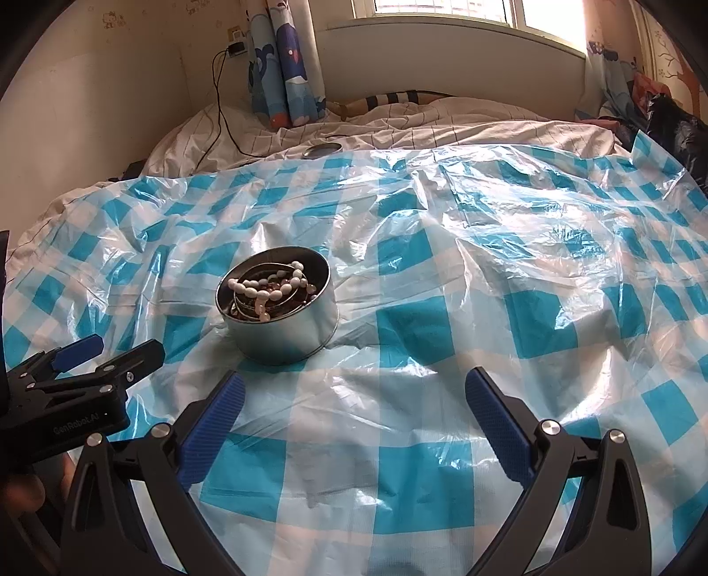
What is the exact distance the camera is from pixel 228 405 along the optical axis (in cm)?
9.3

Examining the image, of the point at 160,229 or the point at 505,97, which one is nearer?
the point at 160,229

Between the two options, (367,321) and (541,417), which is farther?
(367,321)

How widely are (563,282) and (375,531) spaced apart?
0.794 feet

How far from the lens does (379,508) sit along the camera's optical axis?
0.377 ft

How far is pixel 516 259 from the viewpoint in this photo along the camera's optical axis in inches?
8.73

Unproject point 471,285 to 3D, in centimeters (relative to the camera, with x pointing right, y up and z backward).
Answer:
(9.2, 0.9, -20.3)

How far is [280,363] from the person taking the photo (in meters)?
0.199

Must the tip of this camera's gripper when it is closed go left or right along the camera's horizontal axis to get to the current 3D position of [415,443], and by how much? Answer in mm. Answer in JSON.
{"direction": "right", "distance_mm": 35}

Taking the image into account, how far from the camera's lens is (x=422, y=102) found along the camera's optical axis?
0.764 m

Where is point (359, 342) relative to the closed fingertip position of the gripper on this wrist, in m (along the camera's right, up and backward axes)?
(0.002, 0.002, -0.074)

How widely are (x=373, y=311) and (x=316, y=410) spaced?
0.095 metres

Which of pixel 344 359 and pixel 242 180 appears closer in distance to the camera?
pixel 344 359

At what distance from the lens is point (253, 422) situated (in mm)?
160

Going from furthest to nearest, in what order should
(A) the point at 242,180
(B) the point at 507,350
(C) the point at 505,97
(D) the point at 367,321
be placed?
(C) the point at 505,97
(A) the point at 242,180
(D) the point at 367,321
(B) the point at 507,350

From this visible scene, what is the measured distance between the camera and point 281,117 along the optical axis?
2.303 feet

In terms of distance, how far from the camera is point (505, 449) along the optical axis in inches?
2.73

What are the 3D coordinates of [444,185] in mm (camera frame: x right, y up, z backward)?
(133, 167, -368)

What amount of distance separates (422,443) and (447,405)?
2.9 cm

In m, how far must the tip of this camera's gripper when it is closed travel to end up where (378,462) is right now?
0.062

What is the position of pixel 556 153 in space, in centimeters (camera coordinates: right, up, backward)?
(43.8, 31.4, -41.0)

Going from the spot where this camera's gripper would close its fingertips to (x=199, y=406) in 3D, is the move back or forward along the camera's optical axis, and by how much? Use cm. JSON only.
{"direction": "back", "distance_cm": 5.1}

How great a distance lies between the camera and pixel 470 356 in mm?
160

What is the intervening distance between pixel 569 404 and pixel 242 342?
0.814 feet

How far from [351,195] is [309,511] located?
0.378 m

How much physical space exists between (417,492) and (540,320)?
151mm

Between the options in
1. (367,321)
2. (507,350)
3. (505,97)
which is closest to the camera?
(507,350)
